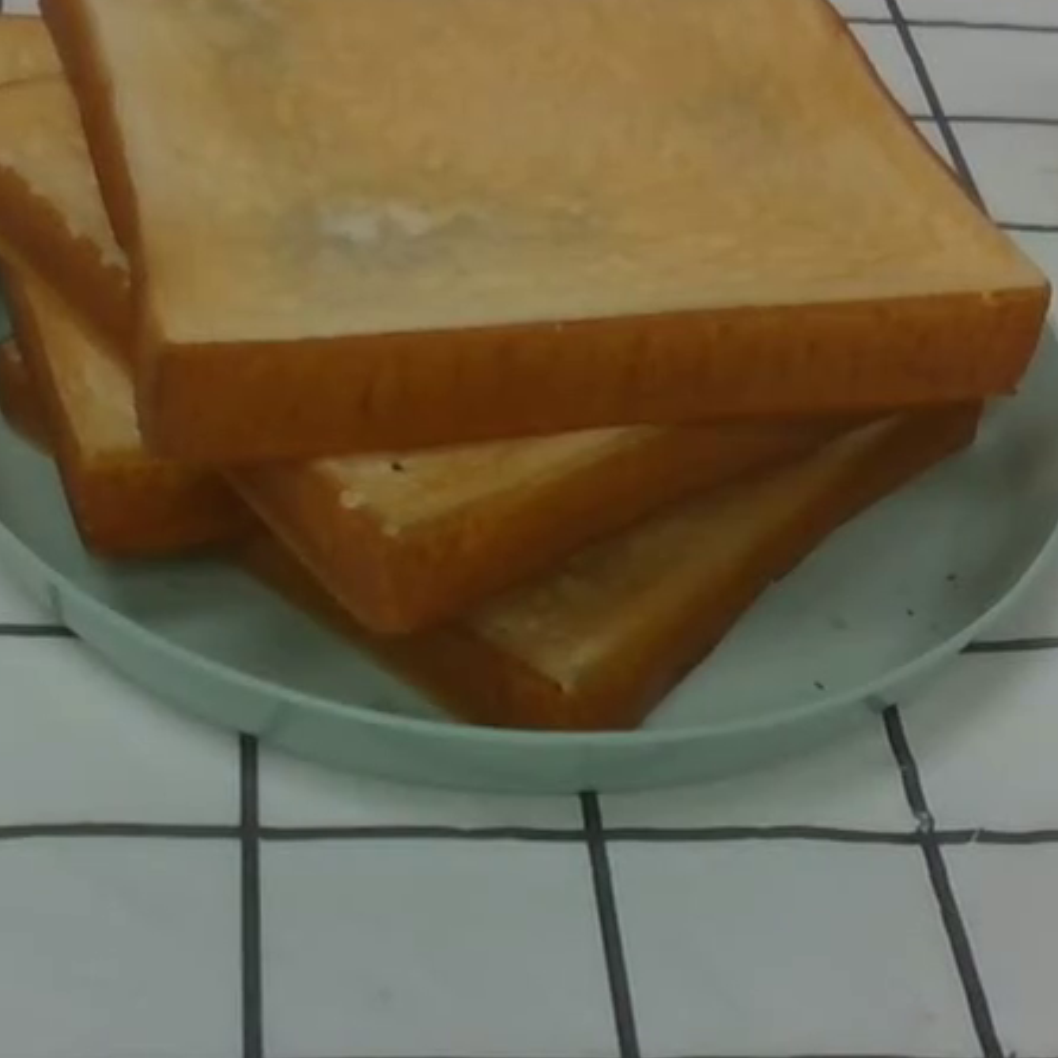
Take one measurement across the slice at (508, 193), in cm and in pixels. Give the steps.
True span ≈ 12.1 cm
Edge pixels: (105, 193), (964, 193)
Span in the image = 964 - 105 = 859 px
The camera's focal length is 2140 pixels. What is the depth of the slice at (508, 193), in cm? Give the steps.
Distance = focal length * true span / span in the image = 2140 * 12.1 / 859 = 30.1 cm
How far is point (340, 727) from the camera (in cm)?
29.1
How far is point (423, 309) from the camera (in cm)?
26.1
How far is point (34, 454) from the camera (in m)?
0.334
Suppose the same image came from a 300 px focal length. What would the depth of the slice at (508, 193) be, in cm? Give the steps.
Distance = focal length * true span / span in the image = 300 * 12.1 / 859 = 4.2 cm
